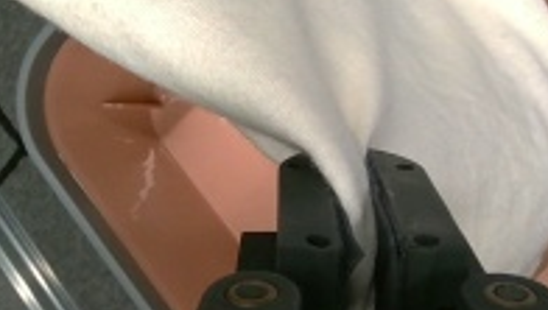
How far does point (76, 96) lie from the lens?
0.883 ft

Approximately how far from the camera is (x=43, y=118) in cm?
25.2

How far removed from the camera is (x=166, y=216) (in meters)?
0.280

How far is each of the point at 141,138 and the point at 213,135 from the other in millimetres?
36

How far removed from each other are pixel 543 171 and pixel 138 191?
0.576ft

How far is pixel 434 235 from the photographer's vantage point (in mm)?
82

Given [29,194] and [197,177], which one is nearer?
[197,177]

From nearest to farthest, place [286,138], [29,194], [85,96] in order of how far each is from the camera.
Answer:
[286,138] → [85,96] → [29,194]

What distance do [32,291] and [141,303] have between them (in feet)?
3.285

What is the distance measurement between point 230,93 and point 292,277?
3.8 cm

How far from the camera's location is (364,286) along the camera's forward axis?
95 millimetres

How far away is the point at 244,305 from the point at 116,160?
0.219 meters

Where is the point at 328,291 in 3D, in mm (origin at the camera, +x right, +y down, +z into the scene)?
(8, 19, 82)

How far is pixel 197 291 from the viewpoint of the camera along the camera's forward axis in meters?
0.257

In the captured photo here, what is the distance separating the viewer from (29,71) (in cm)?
24.3

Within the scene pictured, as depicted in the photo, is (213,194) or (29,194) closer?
(213,194)

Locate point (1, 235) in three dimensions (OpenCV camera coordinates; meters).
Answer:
(-0.504, 0.152, 1.140)

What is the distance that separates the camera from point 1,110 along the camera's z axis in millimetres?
1118

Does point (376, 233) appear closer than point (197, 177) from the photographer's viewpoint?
Yes

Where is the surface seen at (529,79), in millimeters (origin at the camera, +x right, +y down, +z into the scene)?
(72, -21, 168)

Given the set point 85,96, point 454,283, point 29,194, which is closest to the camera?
point 454,283

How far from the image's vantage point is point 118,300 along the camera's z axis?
106.9 centimetres

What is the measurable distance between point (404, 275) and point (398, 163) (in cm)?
3.0
